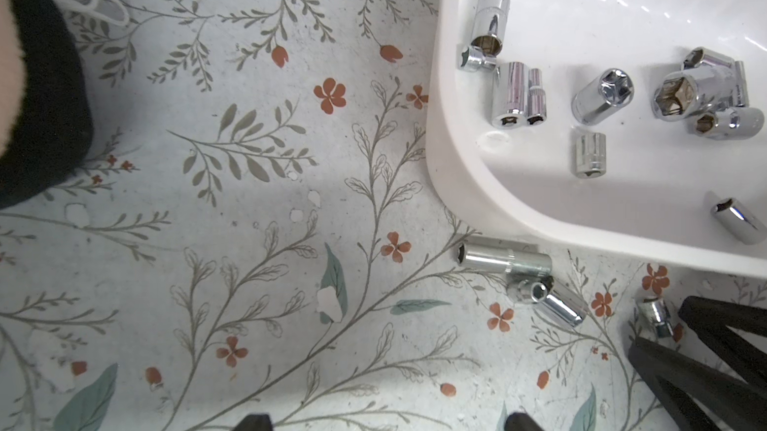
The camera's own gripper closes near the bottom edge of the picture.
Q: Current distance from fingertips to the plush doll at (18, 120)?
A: Roughly 14.0 centimeters.
